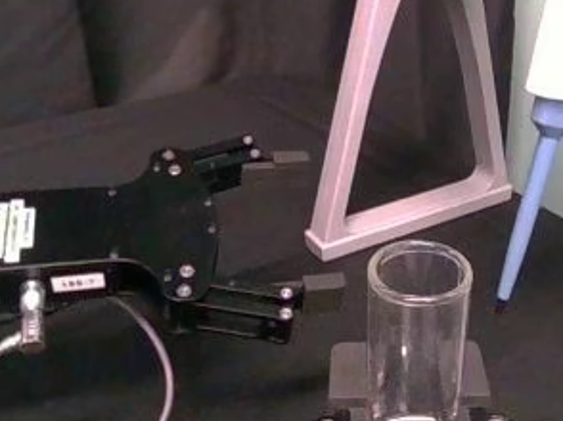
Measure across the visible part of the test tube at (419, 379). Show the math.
Physical span ≈ 1.7 cm
Opposite edges: (370, 379), (460, 379)
Span in the image = 460 - 370 = 90 px
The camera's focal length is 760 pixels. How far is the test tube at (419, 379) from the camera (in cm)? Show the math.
Depth = focal length * physical span / span in the image = 760 * 1.7 / 90 = 14.4 cm
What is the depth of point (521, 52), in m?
0.893
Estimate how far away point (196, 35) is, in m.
0.767
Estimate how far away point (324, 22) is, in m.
0.814
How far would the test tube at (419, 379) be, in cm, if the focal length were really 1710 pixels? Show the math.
Depth = focal length * physical span / span in the image = 1710 * 1.7 / 90 = 32.3 cm
